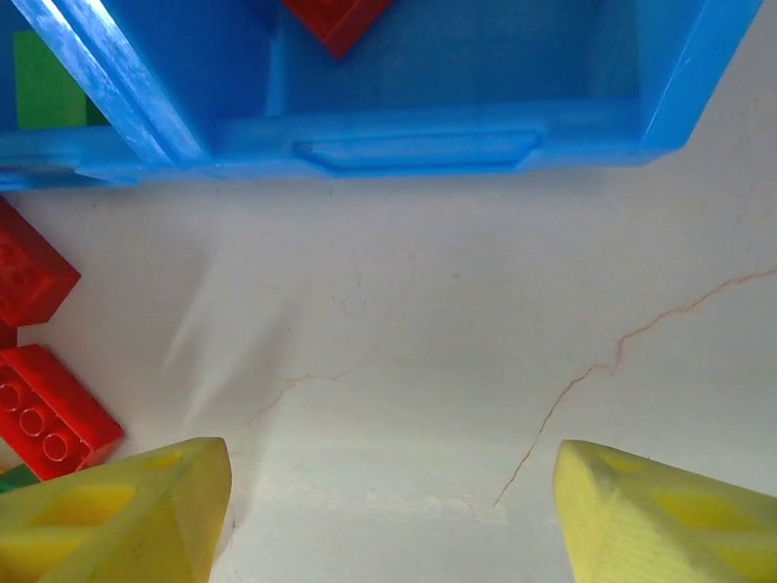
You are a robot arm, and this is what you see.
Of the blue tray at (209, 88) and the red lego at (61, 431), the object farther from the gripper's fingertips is the red lego.
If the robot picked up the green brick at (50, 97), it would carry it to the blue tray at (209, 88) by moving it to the right in the frame.
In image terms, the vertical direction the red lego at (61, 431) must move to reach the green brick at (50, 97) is up.
